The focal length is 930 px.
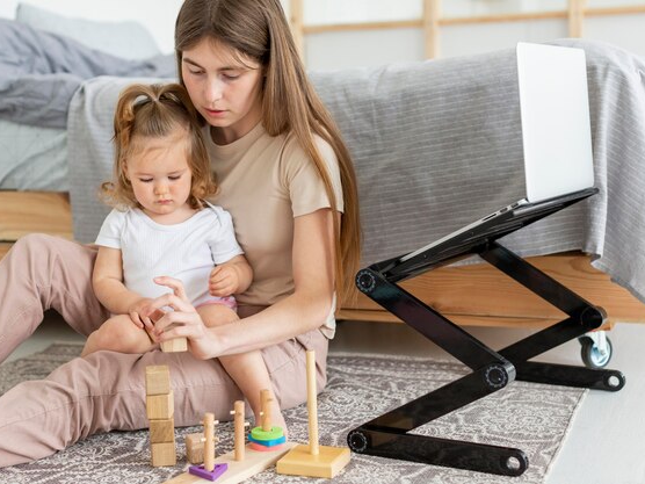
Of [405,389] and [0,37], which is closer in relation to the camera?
[405,389]

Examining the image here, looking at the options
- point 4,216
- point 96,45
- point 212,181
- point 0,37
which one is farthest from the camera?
point 96,45

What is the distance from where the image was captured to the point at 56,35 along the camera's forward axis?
301 cm

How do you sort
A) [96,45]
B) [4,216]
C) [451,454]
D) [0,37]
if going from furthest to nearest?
[96,45], [0,37], [4,216], [451,454]

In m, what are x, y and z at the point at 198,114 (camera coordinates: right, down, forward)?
(-0.22, -0.23, 1.66)

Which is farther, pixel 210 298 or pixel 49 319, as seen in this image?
pixel 49 319

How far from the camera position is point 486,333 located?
87.2 inches

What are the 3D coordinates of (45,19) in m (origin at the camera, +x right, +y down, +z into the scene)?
(-0.98, -0.79, 3.31)

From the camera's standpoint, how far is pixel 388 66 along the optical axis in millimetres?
1958

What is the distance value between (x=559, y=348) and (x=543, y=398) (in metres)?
0.41

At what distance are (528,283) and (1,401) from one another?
2.96ft

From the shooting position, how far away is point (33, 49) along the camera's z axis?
287 cm

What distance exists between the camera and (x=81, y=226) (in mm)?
2106

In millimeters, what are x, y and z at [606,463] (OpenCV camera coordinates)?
(418, 327, 1365)

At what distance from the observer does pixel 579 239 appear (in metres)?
1.70

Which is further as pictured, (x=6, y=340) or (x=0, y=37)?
(x=0, y=37)

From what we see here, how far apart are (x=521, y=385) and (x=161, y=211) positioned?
0.75 metres

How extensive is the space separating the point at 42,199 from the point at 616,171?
135 cm

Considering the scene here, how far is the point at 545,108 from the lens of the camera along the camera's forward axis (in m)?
1.39

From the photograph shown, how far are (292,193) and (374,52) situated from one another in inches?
150

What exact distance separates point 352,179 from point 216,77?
28 cm

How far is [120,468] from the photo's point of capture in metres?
1.38

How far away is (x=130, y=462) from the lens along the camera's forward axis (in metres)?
1.40
